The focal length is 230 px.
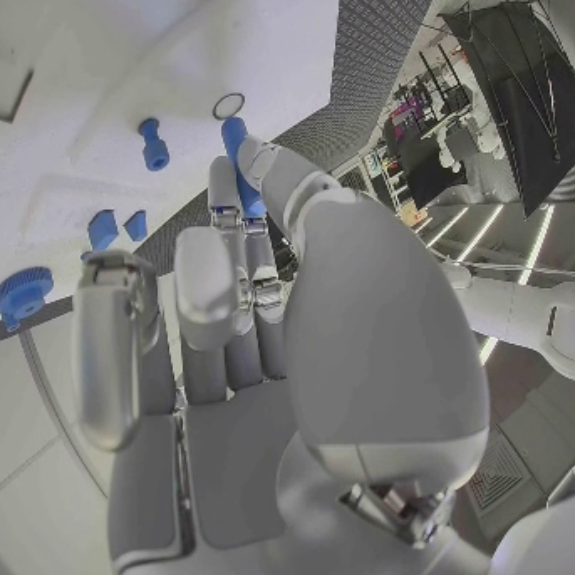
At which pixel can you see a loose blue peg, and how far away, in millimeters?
(153,143), 93 millimeters

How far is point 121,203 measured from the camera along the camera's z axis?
0.14 m

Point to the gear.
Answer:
(24, 292)

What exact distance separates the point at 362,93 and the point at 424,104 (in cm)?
232.2

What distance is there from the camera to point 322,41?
107mm

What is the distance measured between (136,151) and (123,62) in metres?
0.06

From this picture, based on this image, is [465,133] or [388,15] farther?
[465,133]

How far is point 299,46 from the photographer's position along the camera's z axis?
0.10 meters

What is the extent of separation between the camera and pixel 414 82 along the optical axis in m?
1.64

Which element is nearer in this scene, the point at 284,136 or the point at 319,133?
the point at 284,136

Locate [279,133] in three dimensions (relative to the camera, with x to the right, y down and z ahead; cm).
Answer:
(-1.0, -12.4, 20.5)

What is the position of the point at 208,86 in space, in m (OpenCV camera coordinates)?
(-0.045, -0.086, 0.098)

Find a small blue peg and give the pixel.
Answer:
(235, 150)

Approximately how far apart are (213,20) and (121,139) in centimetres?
7.0

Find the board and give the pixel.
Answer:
(41,12)

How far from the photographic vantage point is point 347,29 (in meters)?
0.11

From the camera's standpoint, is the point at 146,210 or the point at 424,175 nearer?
the point at 146,210

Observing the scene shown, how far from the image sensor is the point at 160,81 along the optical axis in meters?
0.08

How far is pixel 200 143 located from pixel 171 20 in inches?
3.53

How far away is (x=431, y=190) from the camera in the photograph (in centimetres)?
258.0

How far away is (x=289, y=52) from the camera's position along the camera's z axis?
105 mm
